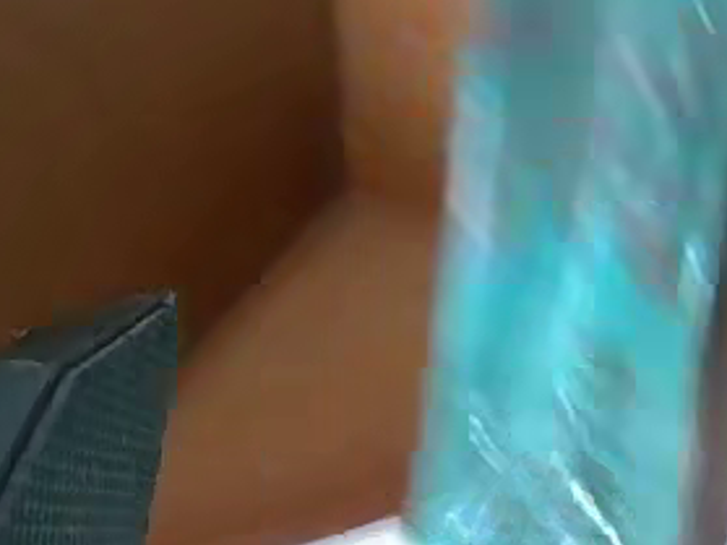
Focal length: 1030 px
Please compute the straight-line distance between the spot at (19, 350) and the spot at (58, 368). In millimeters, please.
12 millimeters

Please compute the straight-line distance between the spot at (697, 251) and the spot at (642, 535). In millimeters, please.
29 millimeters

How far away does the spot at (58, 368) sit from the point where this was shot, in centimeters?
8.2 centimeters

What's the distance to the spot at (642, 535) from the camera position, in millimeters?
100 millimeters

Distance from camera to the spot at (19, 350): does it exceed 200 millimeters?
nope

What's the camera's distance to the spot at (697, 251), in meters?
0.093 meters

